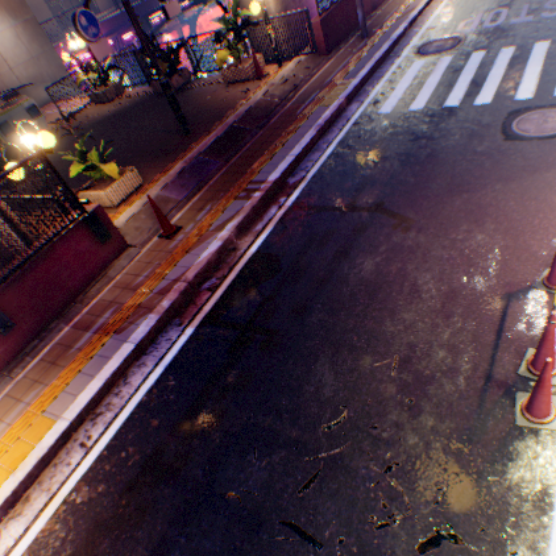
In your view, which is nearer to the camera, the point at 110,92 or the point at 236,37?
the point at 236,37

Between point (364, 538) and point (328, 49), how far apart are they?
1451 cm

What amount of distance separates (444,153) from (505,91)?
2636 millimetres

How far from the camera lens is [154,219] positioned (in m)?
9.30

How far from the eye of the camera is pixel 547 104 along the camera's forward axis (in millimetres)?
8405

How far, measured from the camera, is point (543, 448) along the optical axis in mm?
3616

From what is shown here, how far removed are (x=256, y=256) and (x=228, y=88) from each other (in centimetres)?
913

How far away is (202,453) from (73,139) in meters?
14.5

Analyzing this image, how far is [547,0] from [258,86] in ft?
28.6

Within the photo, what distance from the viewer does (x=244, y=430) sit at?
489 cm

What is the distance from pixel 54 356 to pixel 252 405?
3692 mm

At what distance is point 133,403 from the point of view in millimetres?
5832

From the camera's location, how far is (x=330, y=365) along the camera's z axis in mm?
5217

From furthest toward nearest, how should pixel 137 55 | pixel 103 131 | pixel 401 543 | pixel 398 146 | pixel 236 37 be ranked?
1. pixel 137 55
2. pixel 103 131
3. pixel 236 37
4. pixel 398 146
5. pixel 401 543

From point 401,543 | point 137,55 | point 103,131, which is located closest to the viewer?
point 401,543

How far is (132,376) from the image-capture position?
6253 mm

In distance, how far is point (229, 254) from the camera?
7.91m

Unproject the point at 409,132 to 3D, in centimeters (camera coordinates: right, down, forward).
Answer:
(285, -306, 936)

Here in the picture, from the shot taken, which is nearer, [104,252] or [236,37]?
[104,252]

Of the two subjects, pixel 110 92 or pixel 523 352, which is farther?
pixel 110 92

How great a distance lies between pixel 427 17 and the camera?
15.2 metres

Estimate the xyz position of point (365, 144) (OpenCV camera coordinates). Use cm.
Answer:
(195, -286, 959)

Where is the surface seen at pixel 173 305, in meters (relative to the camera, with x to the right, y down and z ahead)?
(-1.69, 0.48, 7.03)
